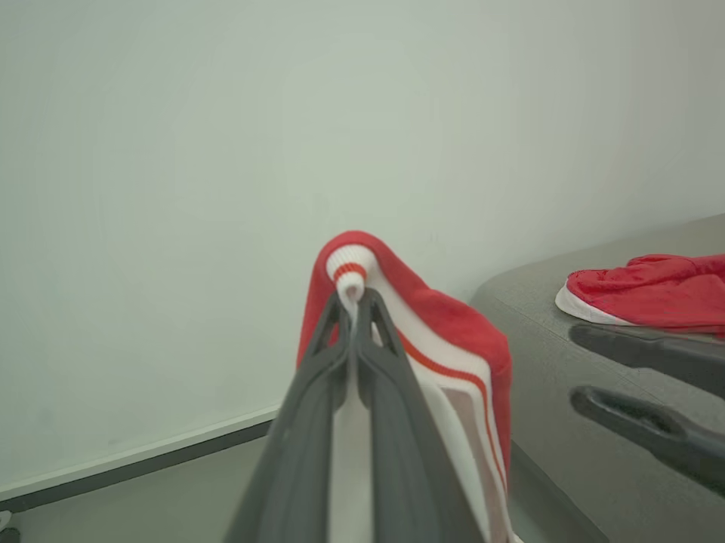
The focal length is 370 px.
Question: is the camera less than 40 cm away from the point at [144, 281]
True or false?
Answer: False.

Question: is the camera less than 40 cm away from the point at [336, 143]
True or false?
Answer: False.

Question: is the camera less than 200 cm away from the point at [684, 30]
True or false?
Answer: True.

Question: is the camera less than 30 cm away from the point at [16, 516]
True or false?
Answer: False.

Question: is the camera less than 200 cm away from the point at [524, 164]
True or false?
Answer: True.

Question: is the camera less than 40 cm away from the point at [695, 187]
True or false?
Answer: False.

